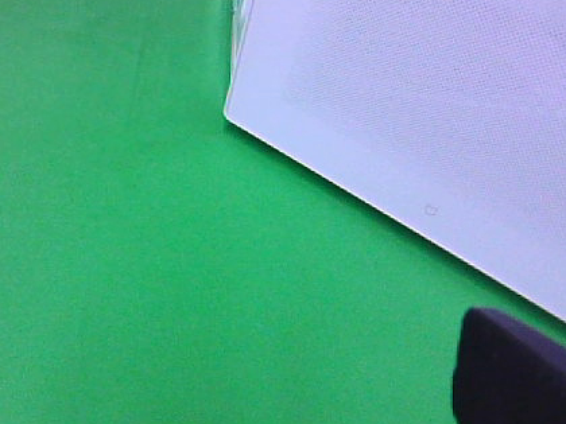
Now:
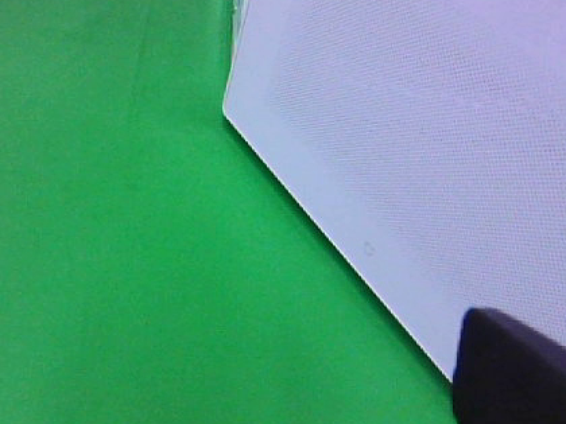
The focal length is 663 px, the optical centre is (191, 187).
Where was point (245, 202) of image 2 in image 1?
[245, 201]
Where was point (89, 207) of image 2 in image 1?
[88, 207]
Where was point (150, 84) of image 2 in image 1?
[149, 83]
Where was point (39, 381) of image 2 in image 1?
[38, 381]
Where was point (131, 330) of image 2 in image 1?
[130, 329]
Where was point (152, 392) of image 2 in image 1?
[152, 391]
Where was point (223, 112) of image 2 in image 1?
[222, 111]
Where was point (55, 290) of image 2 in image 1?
[54, 289]
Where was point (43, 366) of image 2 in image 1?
[42, 366]
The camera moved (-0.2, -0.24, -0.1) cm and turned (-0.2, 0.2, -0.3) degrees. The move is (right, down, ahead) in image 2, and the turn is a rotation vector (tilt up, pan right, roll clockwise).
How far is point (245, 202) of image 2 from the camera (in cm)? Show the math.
In image 1: (245, 201)
Lens distortion: small
Corrected for the turn = (245, 201) rotated by (0.2, -0.2, 0.3) degrees = (243, 199)
Parallax in y = 199 - 202 = -3 px, too small to triangulate
Depth by eye ~ 49.1 cm
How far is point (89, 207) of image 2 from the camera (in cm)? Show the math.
In image 1: (88, 207)
Lens distortion: small
Corrected for the turn = (88, 207) rotated by (0.2, -0.2, 0.3) degrees = (86, 204)
Parallax in x = 86 - 89 = -3 px, too small to triangulate
Depth by eye ~ 47.0 cm
